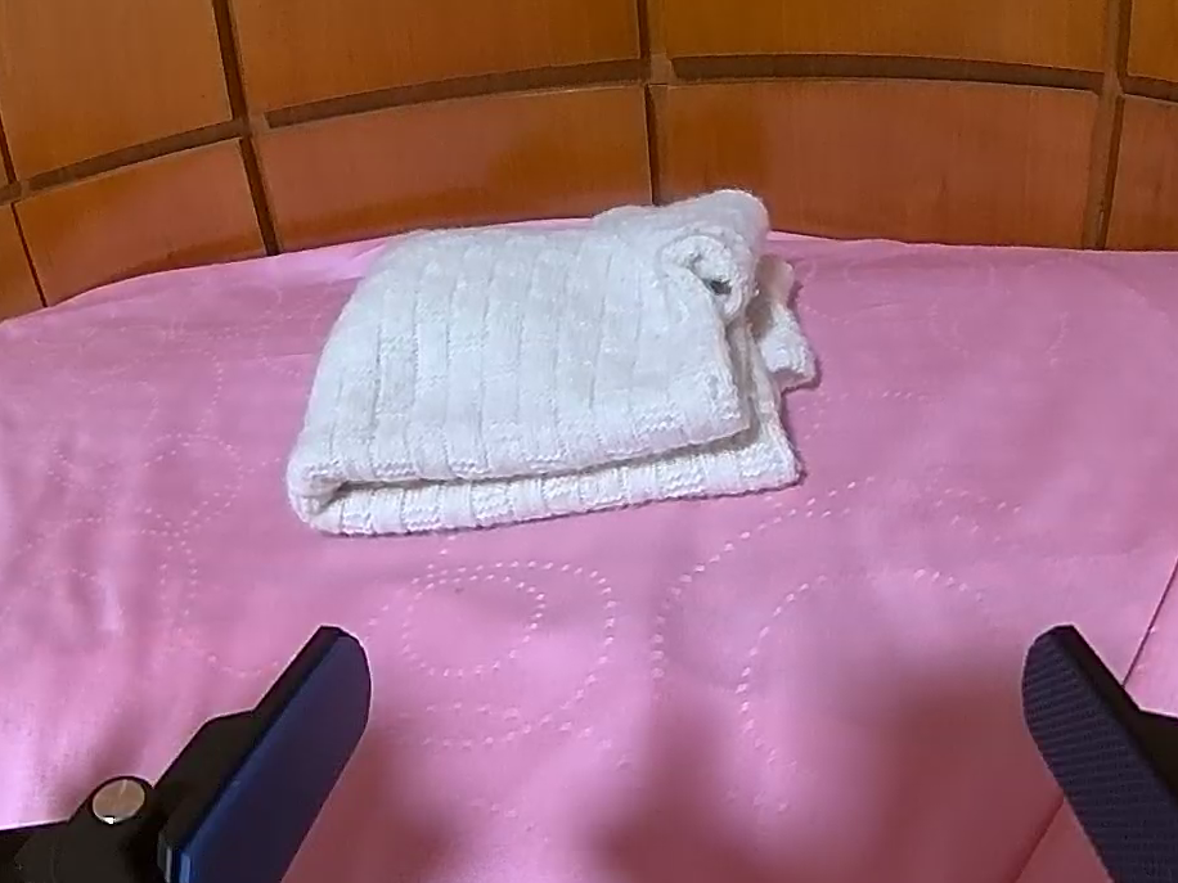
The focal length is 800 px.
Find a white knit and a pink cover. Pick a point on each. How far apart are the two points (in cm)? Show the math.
White knit: at (503, 375), depth ≈ 38.4 cm
Pink cover: at (696, 881), depth ≈ 21.7 cm
Gap in the image plane ≈ 18.9 cm
Depth gap = 38.4 - 21.7 = 16.7 cm
Straight-line distance = √(gap in the image plane² + depth gap²) = √(18.9² + 16.7²) = 25.2 cm
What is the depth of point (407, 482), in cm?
36.3
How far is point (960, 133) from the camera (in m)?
0.658
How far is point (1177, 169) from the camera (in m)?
0.654
